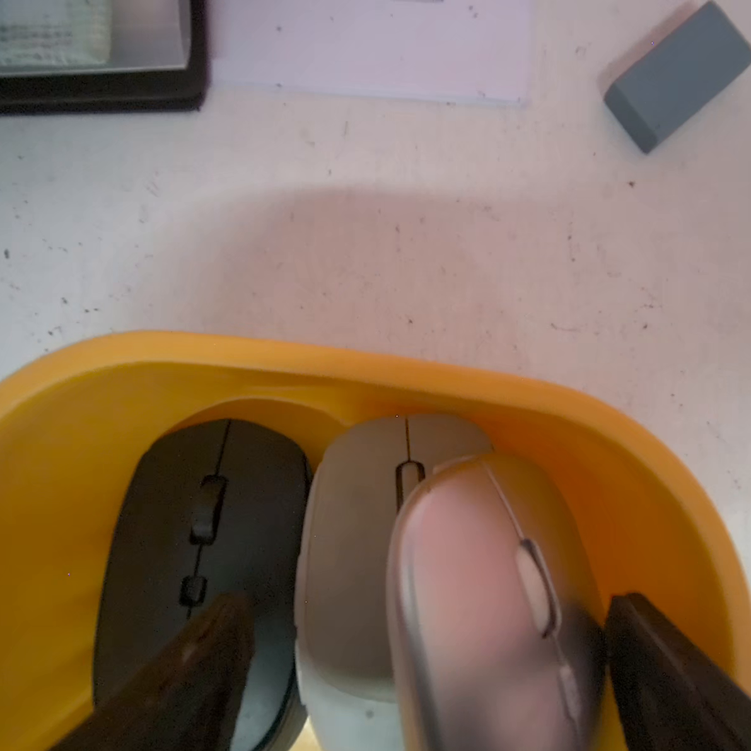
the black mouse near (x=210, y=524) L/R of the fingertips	left
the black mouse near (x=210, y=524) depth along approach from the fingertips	2.1 centimetres
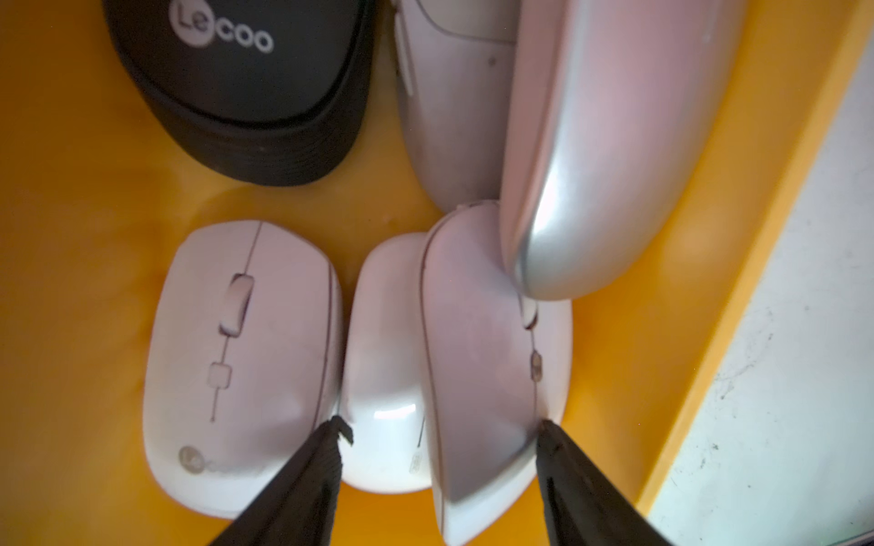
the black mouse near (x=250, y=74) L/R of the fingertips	left
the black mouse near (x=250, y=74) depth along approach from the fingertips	2.3 centimetres
